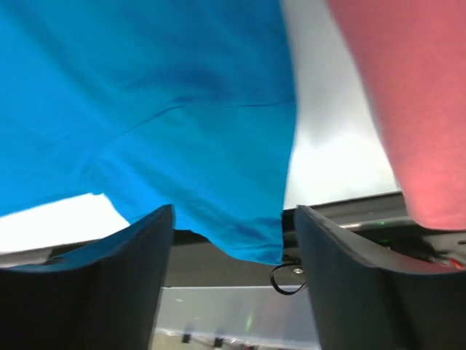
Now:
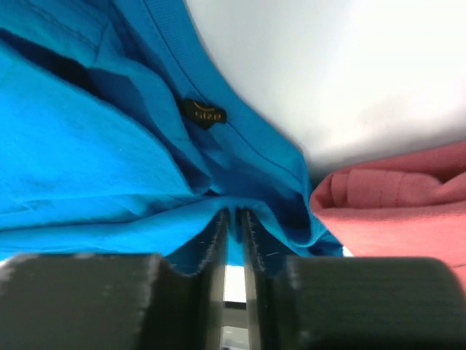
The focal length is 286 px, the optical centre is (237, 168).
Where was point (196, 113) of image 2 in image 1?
out of view
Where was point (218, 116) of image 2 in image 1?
out of view
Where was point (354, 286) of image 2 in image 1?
on the gripper
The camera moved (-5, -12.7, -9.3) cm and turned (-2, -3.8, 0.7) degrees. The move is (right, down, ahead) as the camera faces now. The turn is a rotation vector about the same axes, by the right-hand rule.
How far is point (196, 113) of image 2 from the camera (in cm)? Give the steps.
Match in image 1: out of view, so can't triangulate
Depth by eye ≈ 11.4 cm
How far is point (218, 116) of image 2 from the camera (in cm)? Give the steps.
Match in image 1: out of view, so can't triangulate
Depth by eye ≈ 11.5 cm
